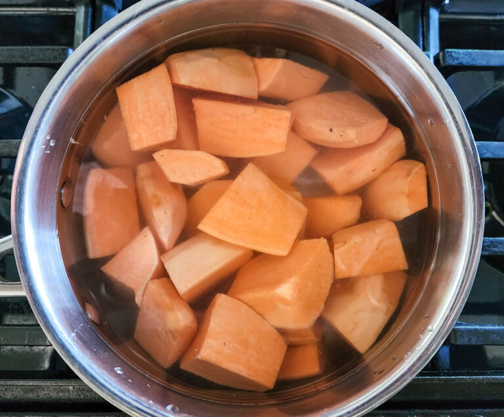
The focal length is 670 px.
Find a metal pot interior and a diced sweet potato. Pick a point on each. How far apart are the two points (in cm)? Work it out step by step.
Metal pot interior: pixel (127, 310), depth ≈ 35.7 cm
Diced sweet potato: pixel (255, 214), depth ≈ 33.3 cm
Offset across the image ≈ 8.6 cm
Depth offset = 35.7 - 33.3 = 2.4 cm
Straight-line distance = √(offset across the image² + depth offset²) = √(8.6² + 2.4²) = 8.9 cm
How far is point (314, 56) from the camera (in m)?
0.369
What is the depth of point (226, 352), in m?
0.332
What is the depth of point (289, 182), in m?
0.358
